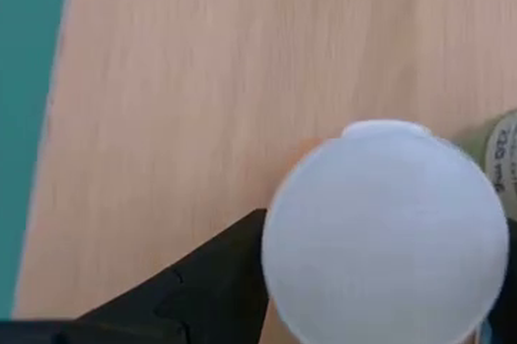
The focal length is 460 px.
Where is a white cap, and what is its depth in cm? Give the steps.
Location: (384, 236)
Edges: (296, 336), (472, 160)
Apparent span = √((472 - 296)² + (336 - 160)²) = 249 px
Real span ≈ 4.3 cm
Distance = focal length × real span / apparent span = 460 × 4.3 / 249 = 7.9 cm
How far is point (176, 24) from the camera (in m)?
0.15
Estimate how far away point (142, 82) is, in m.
0.15
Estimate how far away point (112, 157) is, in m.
0.14
